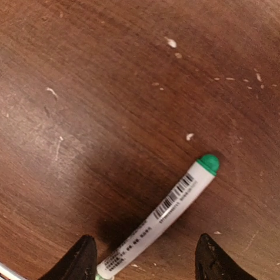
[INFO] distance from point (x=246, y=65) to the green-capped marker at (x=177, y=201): 0.078 meters
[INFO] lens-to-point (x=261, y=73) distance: 0.090 meters
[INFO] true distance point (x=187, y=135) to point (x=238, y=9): 0.075 meters
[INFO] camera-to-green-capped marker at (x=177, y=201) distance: 0.094 meters
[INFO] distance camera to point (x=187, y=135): 0.095 meters
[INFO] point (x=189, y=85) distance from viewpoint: 0.091 meters
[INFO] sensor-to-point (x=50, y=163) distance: 0.095 meters
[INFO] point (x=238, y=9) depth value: 0.082 meters
